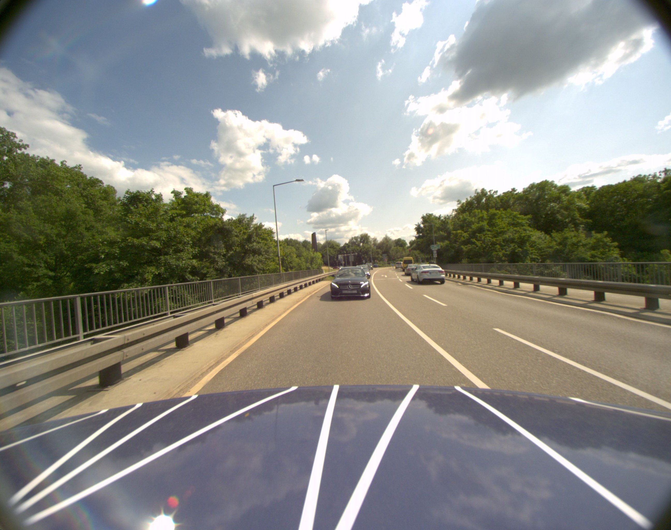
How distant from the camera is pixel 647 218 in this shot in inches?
1588

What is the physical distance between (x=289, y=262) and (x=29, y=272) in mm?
26141

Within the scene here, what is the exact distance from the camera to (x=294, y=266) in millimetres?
33943

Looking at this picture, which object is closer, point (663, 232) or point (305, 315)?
point (305, 315)

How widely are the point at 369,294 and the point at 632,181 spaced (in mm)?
68508

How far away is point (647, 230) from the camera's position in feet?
128

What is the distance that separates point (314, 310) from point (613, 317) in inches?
340

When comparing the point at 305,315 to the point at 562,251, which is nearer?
the point at 305,315

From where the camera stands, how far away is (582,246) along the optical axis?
32.7m

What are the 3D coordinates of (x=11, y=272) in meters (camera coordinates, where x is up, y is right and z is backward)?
(-0.37, -27.60, -19.99)

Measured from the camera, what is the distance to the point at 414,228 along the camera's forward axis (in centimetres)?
5994

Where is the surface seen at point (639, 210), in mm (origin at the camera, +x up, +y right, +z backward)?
(10321, 55075, -42856)

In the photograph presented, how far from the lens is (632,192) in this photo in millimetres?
44118

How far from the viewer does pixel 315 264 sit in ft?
102

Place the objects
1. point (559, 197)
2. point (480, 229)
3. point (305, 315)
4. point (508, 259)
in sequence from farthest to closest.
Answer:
1. point (559, 197)
2. point (480, 229)
3. point (508, 259)
4. point (305, 315)

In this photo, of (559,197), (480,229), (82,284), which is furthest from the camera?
(559,197)

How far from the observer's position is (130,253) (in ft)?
46.8

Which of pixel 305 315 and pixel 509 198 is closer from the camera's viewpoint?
pixel 305 315

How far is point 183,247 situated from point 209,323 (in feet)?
47.8

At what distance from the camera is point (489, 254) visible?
29.0 m

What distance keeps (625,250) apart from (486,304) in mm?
55637

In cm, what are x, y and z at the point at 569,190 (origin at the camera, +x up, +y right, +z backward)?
(1503, 4528, -4576)

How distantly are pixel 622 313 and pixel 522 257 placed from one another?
1211 inches
